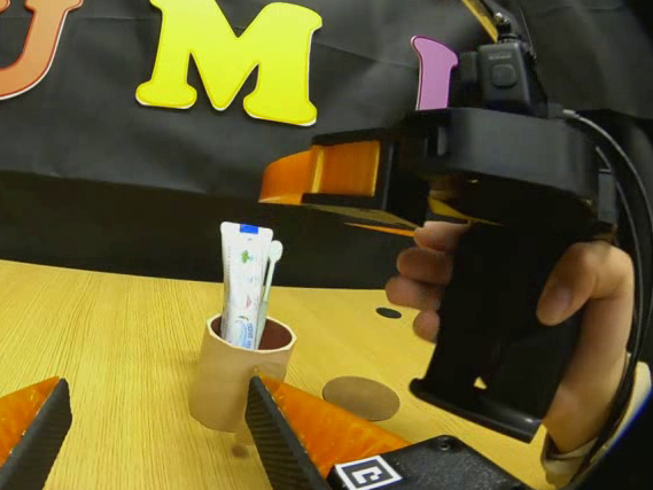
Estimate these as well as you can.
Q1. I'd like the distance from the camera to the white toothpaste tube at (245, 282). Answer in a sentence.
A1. The distance between the lens and the white toothpaste tube at (245, 282) is 0.266 m.

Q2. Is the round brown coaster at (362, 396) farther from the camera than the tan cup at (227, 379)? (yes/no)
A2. Yes.

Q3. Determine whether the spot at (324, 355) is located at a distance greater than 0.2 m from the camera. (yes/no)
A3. Yes.

